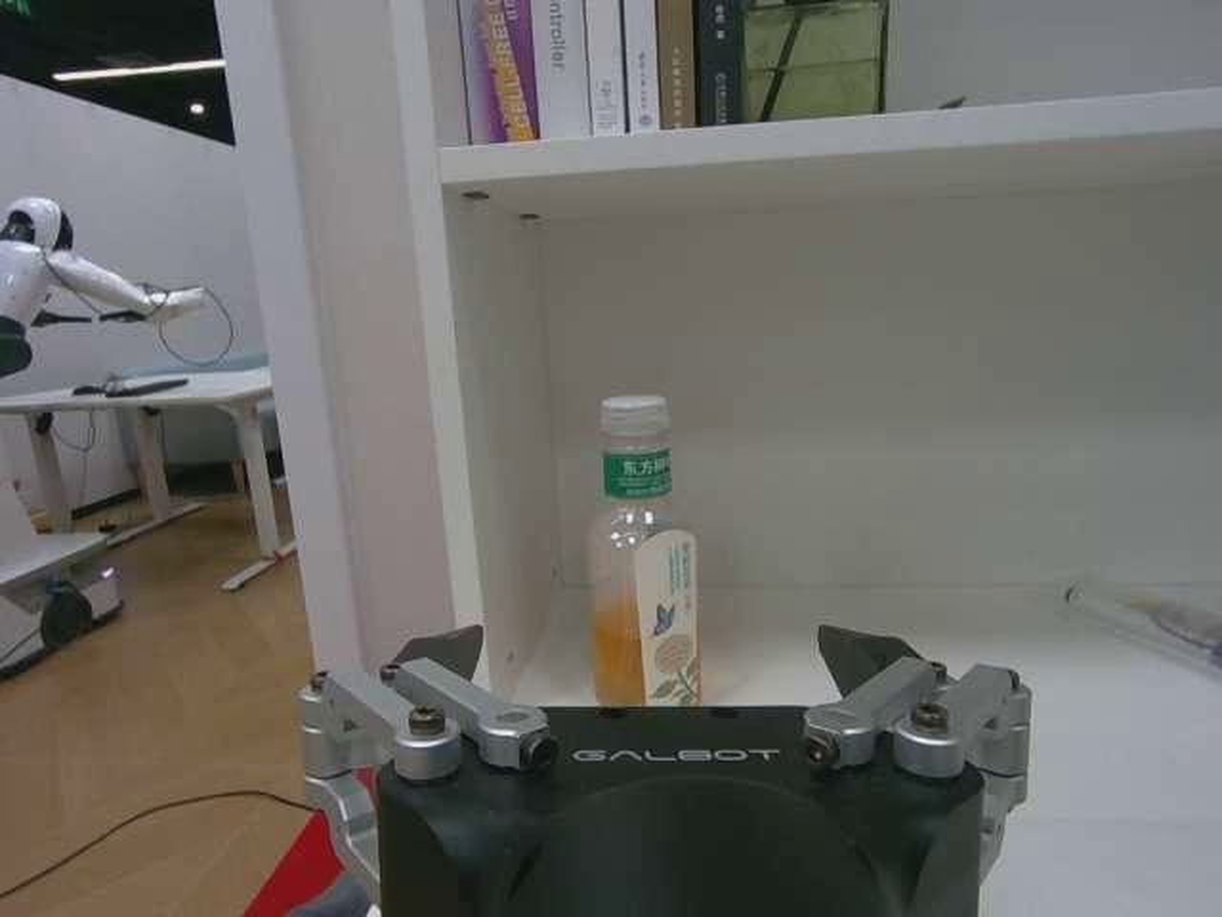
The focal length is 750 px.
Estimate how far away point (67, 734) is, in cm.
187.0
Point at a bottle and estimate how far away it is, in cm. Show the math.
Pixel: (642, 558)
Opposite edges: (588, 552), (695, 549)
Span in the image = √((695 − 588)² + (552 − 549)²) = 107 px
True span ≈ 6.5 cm
Depth = focal length × true span / span in the image = 750 × 6.5 / 107 = 45.6 cm
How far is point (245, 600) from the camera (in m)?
2.623
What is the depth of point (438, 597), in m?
0.732
